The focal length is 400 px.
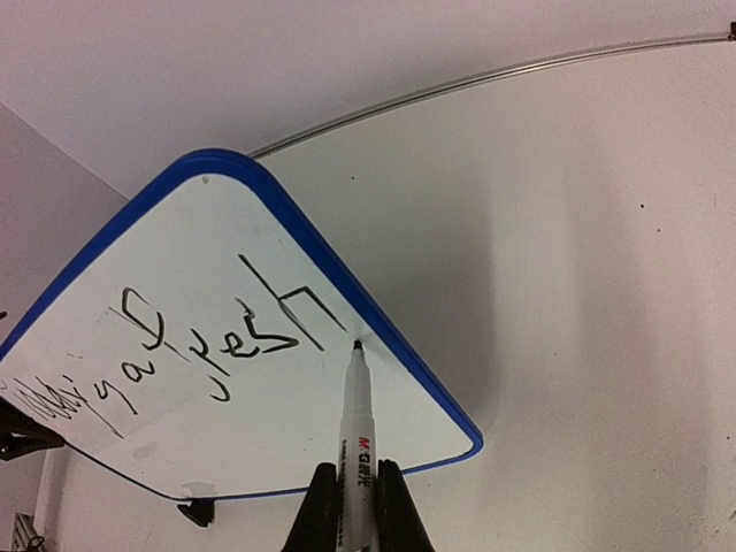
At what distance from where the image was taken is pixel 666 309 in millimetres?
198

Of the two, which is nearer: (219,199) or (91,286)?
(219,199)

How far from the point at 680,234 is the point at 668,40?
0.277 m

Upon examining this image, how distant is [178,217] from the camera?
106mm

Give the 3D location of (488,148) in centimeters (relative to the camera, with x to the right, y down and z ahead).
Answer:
(11.9, -11.9, 33.8)

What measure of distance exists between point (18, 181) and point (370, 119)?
73.2 centimetres

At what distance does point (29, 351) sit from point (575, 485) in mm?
315

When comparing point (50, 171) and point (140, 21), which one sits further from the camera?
point (50, 171)

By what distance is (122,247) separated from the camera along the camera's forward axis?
11.3cm

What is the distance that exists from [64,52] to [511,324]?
728 mm

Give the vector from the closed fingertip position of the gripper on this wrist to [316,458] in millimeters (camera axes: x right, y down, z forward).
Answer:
(-26, 51, 117)

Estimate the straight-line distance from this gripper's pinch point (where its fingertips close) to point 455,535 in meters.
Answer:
0.035

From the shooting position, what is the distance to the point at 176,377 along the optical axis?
163 millimetres

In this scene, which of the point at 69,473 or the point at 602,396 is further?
the point at 69,473

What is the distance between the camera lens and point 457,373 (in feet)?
0.851

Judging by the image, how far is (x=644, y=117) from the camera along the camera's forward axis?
0.857ft

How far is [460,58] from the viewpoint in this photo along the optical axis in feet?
1.347

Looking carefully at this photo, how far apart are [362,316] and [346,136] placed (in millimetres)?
381

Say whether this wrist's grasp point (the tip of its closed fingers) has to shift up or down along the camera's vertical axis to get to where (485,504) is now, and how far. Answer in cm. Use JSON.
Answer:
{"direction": "down", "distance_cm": 8.6}

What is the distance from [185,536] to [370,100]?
557mm

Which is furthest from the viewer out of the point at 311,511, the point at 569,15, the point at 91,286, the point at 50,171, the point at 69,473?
the point at 50,171

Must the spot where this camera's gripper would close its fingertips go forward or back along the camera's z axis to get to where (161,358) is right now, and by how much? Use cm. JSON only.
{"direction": "forward", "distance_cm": 6.0}

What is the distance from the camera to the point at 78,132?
0.625 m

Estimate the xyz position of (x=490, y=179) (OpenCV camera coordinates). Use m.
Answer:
(0.113, -0.085, 0.321)

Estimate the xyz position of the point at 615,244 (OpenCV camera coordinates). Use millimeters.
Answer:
(179, -24, 236)

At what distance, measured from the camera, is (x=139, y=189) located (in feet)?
2.548

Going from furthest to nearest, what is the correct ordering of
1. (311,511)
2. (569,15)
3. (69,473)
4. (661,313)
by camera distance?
(69,473) → (569,15) → (661,313) → (311,511)
